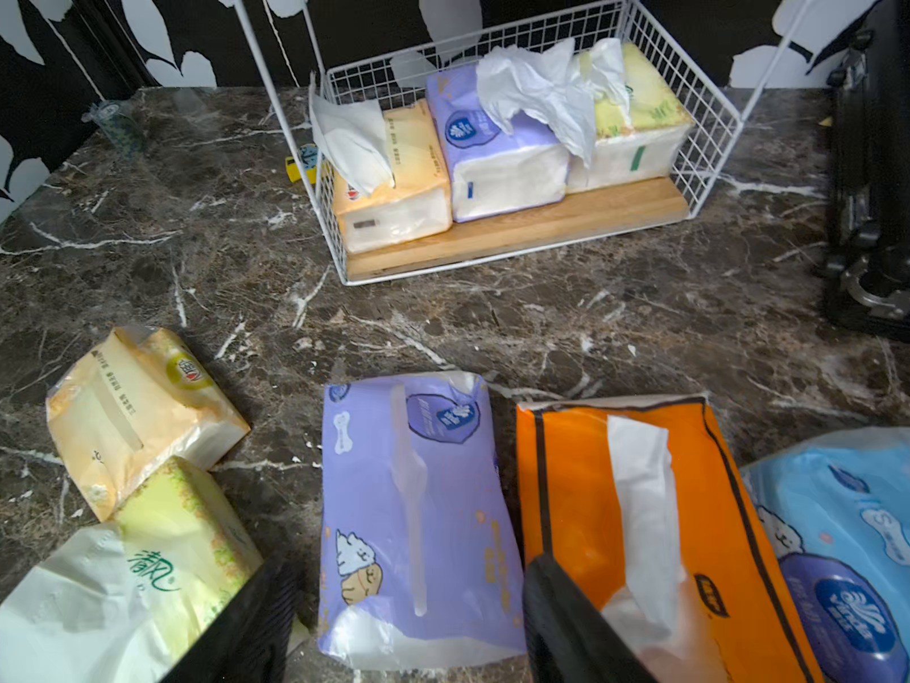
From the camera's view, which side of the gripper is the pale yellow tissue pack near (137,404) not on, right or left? right
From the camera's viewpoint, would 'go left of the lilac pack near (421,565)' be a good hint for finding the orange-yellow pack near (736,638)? no
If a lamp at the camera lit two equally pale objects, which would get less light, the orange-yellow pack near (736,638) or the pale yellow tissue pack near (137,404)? the pale yellow tissue pack
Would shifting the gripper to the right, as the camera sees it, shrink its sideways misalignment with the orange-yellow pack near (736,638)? yes
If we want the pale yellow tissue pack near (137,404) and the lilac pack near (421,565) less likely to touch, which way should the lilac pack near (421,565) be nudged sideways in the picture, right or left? right
